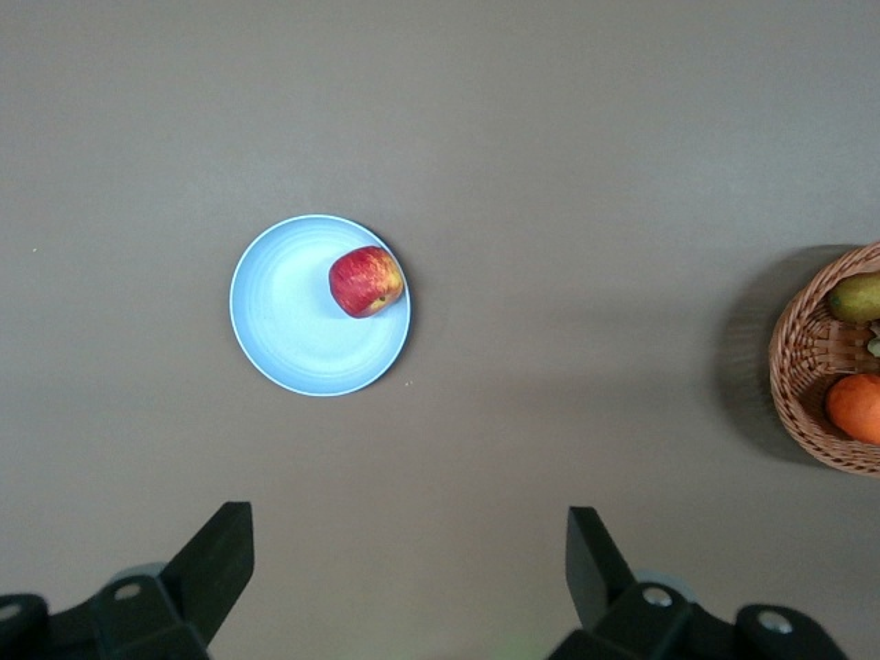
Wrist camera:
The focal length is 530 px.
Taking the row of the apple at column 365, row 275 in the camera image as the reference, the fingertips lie below it.
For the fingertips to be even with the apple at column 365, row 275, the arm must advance 14 in.
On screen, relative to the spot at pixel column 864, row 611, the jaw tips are higher.
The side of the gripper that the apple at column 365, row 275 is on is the left.
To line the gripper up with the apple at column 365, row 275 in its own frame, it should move 3 in left and 4 in up.
